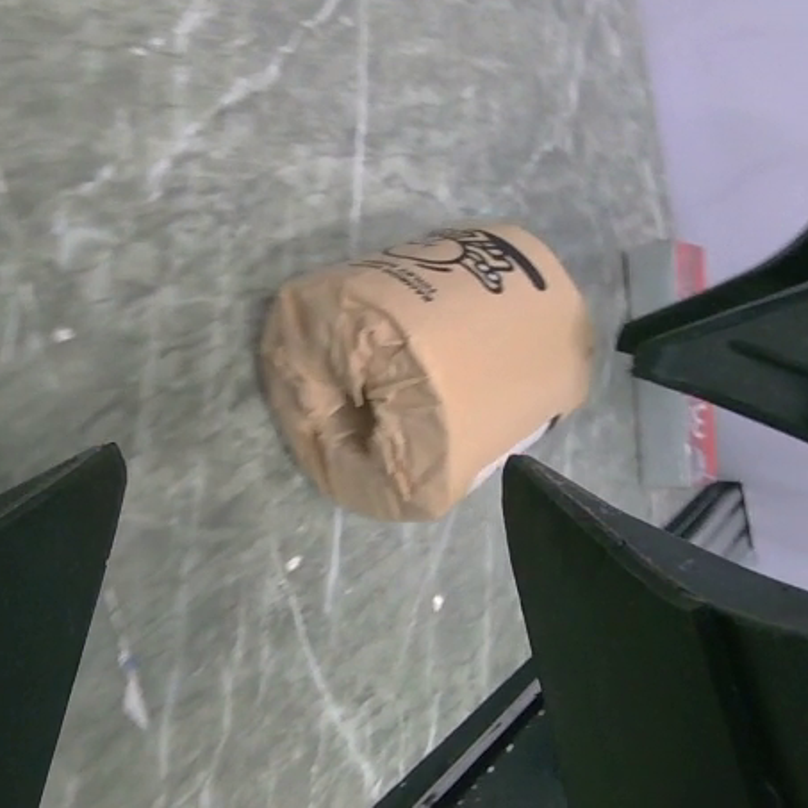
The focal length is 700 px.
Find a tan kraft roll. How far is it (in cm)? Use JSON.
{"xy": [420, 361], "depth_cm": 24.2}
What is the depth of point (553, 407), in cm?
29.9
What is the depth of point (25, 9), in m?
0.250
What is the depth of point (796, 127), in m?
0.606
